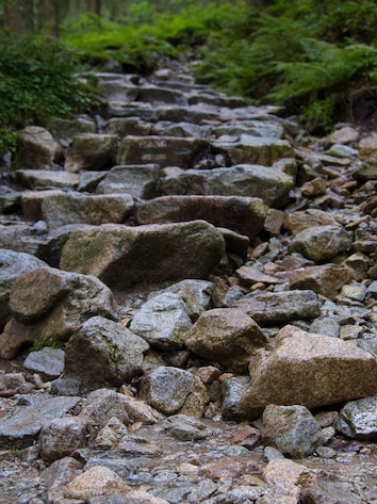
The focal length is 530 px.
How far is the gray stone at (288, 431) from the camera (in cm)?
254.7
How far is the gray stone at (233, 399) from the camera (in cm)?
299.6
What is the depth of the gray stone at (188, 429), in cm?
273.4
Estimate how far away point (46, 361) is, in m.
3.463
